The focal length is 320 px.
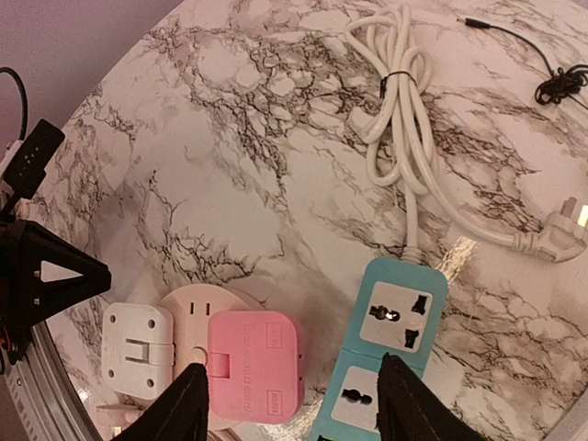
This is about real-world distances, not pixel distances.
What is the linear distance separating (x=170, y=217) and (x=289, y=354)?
16.6cm

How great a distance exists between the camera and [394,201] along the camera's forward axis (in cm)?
21.1

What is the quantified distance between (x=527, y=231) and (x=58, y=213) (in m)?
0.477

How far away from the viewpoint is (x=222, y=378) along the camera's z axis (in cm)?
16.2

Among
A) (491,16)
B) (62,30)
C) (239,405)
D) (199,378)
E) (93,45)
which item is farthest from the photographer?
(93,45)

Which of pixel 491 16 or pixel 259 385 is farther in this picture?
pixel 491 16

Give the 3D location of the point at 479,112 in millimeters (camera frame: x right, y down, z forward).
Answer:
(152, -83, 210)

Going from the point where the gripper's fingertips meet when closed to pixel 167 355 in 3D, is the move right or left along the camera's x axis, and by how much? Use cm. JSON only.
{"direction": "left", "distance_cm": 7.9}

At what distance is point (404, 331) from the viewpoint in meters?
0.156

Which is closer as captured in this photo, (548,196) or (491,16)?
(548,196)

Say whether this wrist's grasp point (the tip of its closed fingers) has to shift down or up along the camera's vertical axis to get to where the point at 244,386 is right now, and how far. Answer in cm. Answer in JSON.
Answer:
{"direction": "down", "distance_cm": 4.1}

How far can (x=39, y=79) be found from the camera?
1.182 ft

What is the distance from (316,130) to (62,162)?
1.162ft

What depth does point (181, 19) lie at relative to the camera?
377mm

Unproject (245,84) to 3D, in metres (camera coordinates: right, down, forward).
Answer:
(-0.040, -0.130, 0.288)

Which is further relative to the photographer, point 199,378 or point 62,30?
point 62,30

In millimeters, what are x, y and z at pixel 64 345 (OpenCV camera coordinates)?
(-236, 136, 262)

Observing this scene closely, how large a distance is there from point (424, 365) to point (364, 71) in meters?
0.233

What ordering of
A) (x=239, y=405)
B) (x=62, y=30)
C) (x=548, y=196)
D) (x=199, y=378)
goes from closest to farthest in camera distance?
(x=199, y=378)
(x=239, y=405)
(x=548, y=196)
(x=62, y=30)

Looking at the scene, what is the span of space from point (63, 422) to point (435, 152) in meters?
0.438

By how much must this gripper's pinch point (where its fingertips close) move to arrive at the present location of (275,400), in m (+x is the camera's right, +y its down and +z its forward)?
(-0.007, 0.045, 0.057)

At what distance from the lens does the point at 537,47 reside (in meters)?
0.207

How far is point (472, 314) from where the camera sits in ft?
0.564

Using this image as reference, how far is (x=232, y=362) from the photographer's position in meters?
0.164

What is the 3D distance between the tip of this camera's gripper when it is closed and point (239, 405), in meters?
0.085

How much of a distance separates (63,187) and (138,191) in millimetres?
151

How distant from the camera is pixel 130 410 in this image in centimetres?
19.9
